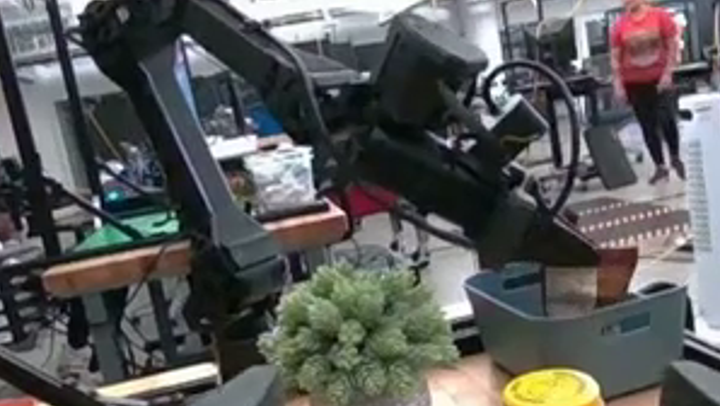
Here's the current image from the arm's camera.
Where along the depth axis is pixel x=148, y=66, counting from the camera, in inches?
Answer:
29.3 in
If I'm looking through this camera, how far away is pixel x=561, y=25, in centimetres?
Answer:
497.2 cm
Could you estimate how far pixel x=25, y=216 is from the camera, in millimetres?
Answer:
2368 mm
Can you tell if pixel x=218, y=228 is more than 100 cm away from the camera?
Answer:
No
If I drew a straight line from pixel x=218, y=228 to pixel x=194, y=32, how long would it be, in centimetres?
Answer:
17.4 cm
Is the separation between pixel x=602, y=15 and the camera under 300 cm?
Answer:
No
